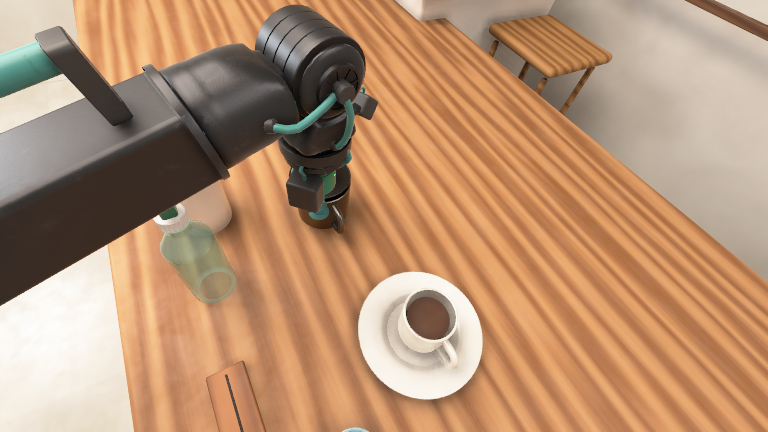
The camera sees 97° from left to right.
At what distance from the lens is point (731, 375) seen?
575mm

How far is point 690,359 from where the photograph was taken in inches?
22.95

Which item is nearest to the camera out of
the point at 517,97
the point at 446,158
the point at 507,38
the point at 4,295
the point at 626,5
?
the point at 4,295

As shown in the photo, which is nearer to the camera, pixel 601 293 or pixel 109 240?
pixel 109 240

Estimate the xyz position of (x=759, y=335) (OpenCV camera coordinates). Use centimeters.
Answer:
(69.5, 22.1, 62.8)

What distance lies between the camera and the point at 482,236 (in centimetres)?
68.2

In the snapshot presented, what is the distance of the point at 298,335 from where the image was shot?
525 mm

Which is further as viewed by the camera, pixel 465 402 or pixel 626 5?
pixel 626 5

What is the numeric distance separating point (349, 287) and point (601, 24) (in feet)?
6.159

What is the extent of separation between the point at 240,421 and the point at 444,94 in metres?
0.877

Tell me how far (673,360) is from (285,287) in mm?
671

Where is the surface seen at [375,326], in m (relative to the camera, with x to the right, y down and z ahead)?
(-0.013, 0.174, 0.533)

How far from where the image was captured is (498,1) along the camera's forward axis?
1.317 metres

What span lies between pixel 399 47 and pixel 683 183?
1488 mm

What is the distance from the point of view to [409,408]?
0.486 metres

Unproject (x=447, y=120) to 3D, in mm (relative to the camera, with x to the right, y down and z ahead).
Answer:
(167, -251, 890)

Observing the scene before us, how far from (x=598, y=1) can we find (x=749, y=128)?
85.3cm

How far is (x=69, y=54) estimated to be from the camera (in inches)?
6.20

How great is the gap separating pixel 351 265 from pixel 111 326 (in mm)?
1107

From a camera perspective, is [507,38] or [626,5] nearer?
[507,38]

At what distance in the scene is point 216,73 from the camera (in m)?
0.209

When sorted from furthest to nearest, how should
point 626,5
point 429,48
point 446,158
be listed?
point 626,5, point 429,48, point 446,158

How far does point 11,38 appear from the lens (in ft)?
5.931
